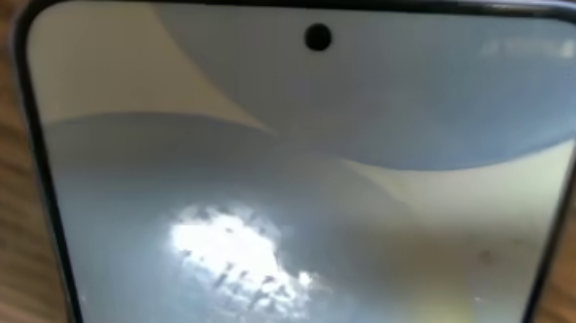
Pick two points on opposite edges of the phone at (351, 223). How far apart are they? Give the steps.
True size ~ 7.8 cm
Endpoints: (51, 223), (562, 223)
Size in the image = 562 - 51 = 511 px
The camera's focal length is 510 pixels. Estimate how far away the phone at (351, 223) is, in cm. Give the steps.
Depth = focal length * true size / size in the image = 510 * 7.8 / 511 = 7.8 cm
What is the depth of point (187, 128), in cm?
6.9
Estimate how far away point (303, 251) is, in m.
0.077
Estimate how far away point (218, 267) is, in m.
0.078
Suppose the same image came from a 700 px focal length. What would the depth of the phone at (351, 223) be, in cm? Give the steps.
Depth = focal length * true size / size in the image = 700 * 7.8 / 511 = 10.7 cm
